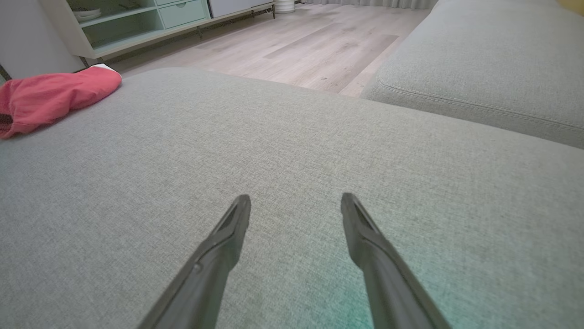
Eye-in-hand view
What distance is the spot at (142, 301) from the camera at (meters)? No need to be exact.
Approx. 0.12 m
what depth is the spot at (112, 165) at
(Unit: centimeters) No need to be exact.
Approx. 20 cm
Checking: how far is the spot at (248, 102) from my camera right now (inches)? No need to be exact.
Approx. 11 in
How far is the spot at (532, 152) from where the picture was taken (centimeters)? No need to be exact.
Approx. 19 cm
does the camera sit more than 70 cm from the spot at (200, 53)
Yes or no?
Yes
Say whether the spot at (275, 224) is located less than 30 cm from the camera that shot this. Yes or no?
Yes
